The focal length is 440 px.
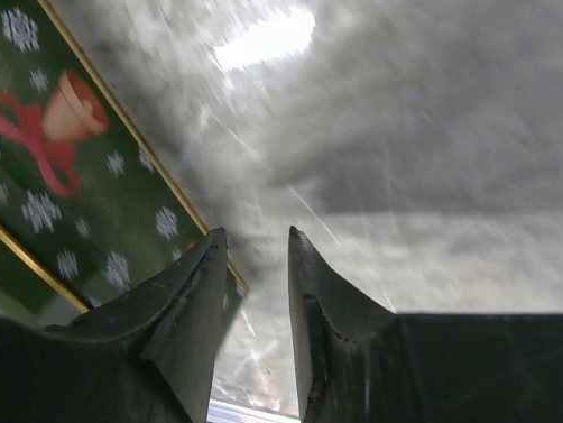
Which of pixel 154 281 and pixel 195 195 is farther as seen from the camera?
pixel 195 195

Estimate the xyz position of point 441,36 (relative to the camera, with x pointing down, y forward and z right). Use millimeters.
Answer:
(-39, 97, 36)

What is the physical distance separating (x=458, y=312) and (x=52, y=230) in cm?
14.6

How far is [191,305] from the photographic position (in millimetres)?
91

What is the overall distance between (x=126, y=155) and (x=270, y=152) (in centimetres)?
5.3

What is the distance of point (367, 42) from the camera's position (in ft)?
0.341

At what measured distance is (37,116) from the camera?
0.129 meters

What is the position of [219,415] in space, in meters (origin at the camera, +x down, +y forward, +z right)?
(0.197, 0.435, -0.061)

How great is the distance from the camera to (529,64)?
9.5 centimetres

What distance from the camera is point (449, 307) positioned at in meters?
0.172

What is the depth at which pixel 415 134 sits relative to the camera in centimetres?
11.9

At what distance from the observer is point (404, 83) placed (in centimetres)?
10.9

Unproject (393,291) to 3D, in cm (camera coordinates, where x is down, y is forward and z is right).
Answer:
(3.1, 17.6, 4.4)

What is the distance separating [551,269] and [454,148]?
2.15 inches

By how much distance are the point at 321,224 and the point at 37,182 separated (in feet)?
0.310

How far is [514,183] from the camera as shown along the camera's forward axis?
119 mm

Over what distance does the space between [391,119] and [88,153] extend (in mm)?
97

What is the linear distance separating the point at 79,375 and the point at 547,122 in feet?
0.356

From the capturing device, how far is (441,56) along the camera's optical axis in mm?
100

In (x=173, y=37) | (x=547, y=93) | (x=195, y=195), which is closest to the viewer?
(x=547, y=93)

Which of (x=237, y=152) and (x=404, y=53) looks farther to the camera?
(x=237, y=152)

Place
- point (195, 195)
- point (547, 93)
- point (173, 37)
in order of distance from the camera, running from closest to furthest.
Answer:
point (547, 93) < point (173, 37) < point (195, 195)
